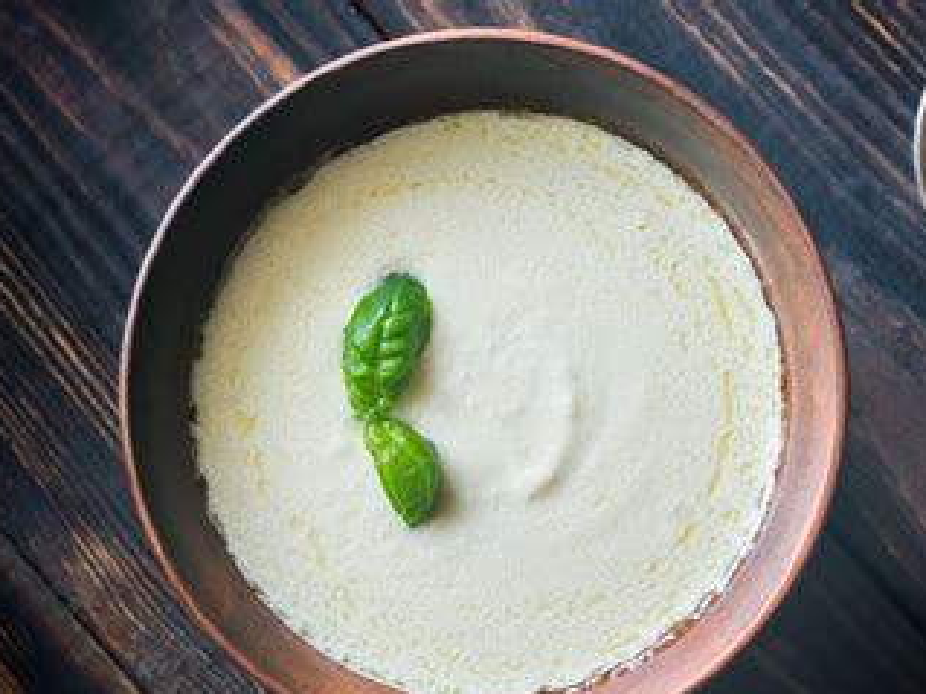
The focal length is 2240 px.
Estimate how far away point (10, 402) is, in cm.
56.5
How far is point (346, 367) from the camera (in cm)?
51.6
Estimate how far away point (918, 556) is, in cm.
56.0
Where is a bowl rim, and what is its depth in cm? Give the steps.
Position in the image: (831, 376)
Edge pixels: (175, 590), (796, 207)
Size in pixels = sqrt((796 - 175)^2 + (590 - 207)^2) = 730 px
Actual size ≈ 16.7 cm
Depth = focal length * actual size / size in pixels = 2240 * 16.7 / 730 = 51.2 cm
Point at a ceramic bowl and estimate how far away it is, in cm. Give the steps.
Position in the image: (352, 123)
Edge pixels: (184, 599), (741, 135)
Size in pixels = sqrt((741 - 184)^2 + (599 - 135)^2) = 725 px
Actual size ≈ 17.0 cm
Depth = focal length * actual size / size in pixels = 2240 * 17.0 / 725 = 52.5 cm
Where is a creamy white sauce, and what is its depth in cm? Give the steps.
Position in the image: (509, 399)
Edge pixels: (306, 637), (683, 184)
Size in pixels = sqrt((683 - 306)^2 + (637 - 184)^2) = 589 px
Actual size ≈ 14.0 cm
Depth = focal length * actual size / size in pixels = 2240 * 14.0 / 589 = 53.2 cm
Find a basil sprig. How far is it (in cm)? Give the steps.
Position in the image: (381, 384)
Edge pixels: (381, 283), (410, 527)
Size in pixels = sqrt((410 - 381)^2 + (527 - 283)^2) = 246 px
Actual size ≈ 5.6 cm
Depth = focal length * actual size / size in pixels = 2240 * 5.6 / 246 = 51.0 cm
